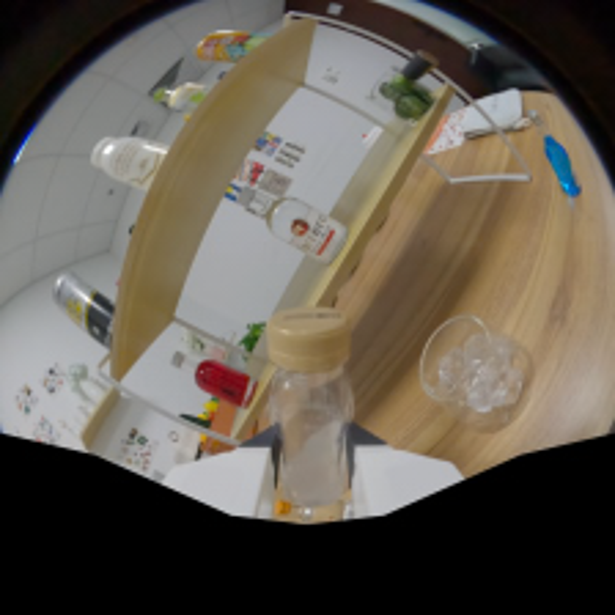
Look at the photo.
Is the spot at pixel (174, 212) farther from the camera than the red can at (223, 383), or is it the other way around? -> red can at (223, 383)
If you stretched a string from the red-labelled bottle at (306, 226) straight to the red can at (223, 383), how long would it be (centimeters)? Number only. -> 17.8
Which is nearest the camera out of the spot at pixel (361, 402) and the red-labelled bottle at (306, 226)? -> red-labelled bottle at (306, 226)
